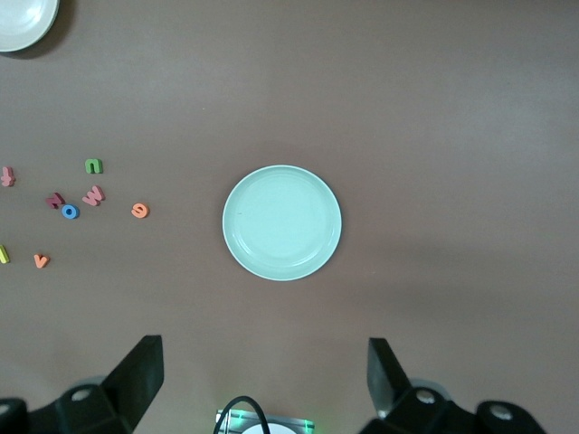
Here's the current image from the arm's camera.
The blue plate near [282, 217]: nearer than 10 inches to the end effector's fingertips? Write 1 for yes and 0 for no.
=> 0
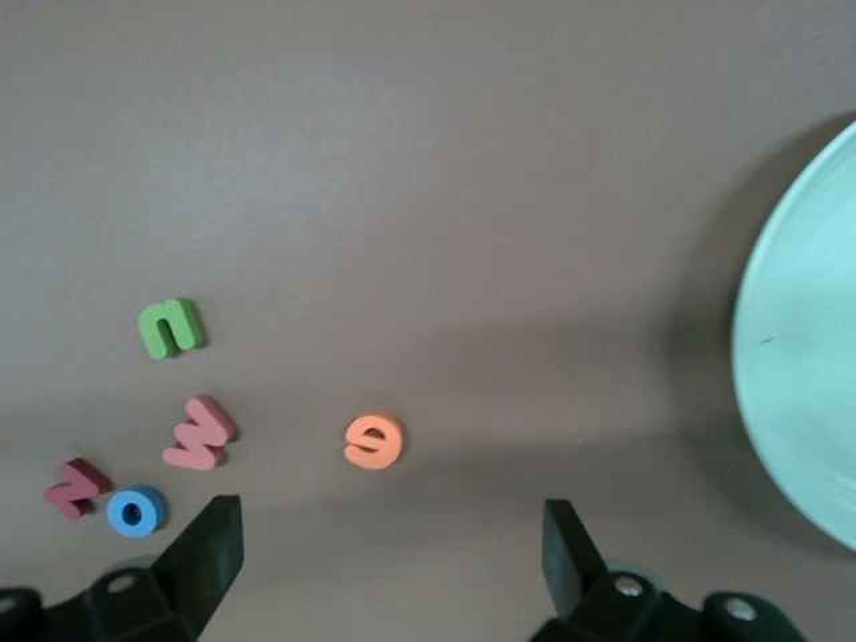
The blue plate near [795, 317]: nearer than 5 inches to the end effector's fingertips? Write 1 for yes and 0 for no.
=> 0
